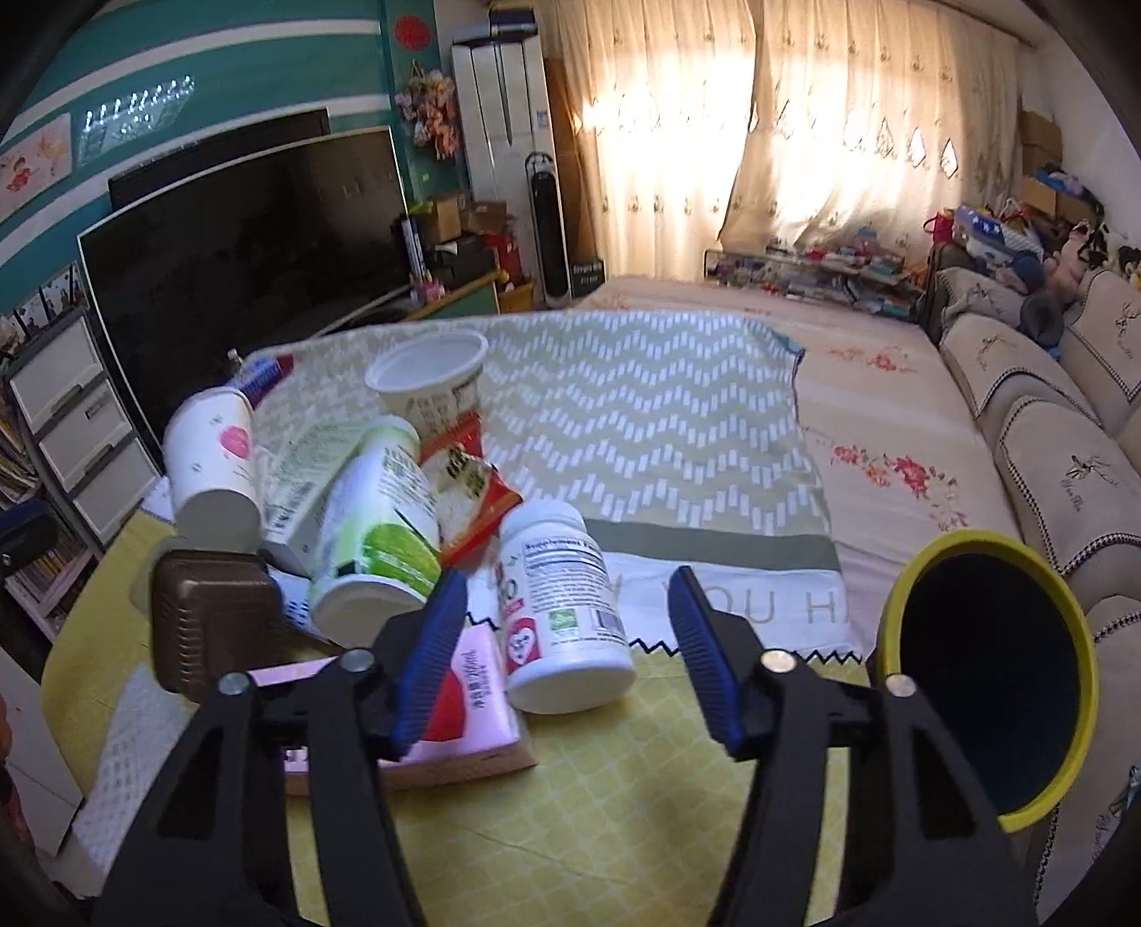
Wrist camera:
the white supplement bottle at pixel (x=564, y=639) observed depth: 5.4 inches.
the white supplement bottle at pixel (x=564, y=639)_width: 1.7 inches.
